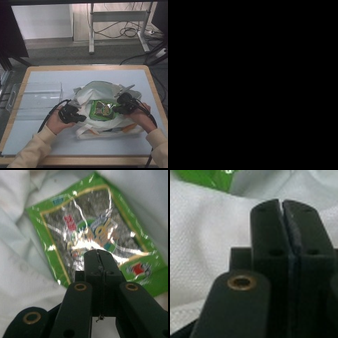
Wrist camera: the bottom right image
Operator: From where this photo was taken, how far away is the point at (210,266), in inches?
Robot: 4.2 in
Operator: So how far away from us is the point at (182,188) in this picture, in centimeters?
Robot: 11.2 cm
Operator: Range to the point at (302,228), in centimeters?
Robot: 9.2 cm
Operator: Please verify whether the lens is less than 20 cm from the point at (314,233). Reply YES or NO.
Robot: YES
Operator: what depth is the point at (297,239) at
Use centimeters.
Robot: 8.7 cm
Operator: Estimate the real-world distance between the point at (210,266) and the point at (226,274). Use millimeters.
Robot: 27 mm
